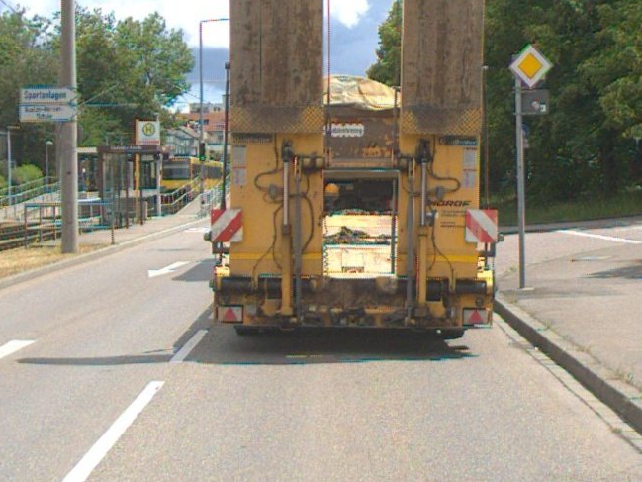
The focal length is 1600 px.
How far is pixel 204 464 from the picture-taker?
8.92 meters

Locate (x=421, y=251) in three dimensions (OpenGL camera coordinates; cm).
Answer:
(88, -9, -1391)

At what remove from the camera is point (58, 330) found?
16579 mm

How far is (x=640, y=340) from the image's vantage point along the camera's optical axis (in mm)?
14103

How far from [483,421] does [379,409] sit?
2.53ft

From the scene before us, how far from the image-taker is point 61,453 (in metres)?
9.17

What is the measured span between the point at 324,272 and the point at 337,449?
4699mm

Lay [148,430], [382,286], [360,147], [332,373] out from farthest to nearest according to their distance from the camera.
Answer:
1. [360,147]
2. [382,286]
3. [332,373]
4. [148,430]

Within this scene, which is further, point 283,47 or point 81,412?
point 283,47

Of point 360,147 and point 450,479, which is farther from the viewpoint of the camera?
point 360,147

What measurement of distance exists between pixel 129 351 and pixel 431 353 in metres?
2.76

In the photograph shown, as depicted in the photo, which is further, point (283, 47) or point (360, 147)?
point (360, 147)

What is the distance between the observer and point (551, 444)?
375 inches

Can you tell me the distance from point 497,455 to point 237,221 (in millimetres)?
5116

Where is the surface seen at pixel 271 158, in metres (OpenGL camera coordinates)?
(-0.43, 0.68, -13.92)

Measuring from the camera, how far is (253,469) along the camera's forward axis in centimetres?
869

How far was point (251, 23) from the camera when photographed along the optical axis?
1367cm

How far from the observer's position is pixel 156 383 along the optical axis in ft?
40.7

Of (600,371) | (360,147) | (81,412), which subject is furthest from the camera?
(360,147)

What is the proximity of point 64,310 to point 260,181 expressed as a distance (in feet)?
19.7

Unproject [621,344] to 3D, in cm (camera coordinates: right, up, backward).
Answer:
(260, -85, -1384)

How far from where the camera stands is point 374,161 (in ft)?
82.0

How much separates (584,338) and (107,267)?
1509 centimetres
